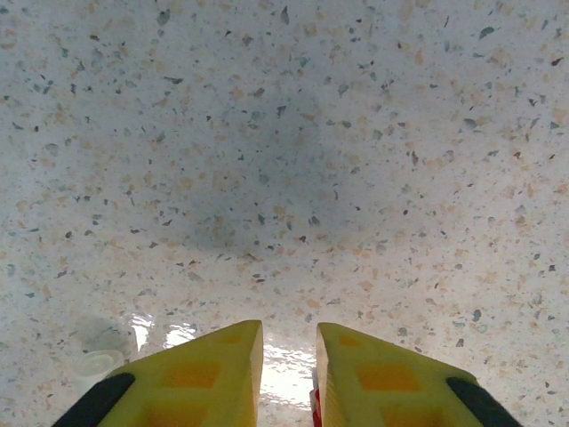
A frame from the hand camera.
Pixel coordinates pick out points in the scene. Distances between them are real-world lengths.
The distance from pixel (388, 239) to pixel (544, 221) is 2.1 in.
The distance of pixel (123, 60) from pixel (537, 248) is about 5.7 in.
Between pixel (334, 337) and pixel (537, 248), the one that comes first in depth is pixel (334, 337).
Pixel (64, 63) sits 3.8 in from the camera.
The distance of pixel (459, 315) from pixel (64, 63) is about 5.8 in.
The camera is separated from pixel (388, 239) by 4.5 in.
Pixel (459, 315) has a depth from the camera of 4.8 in.
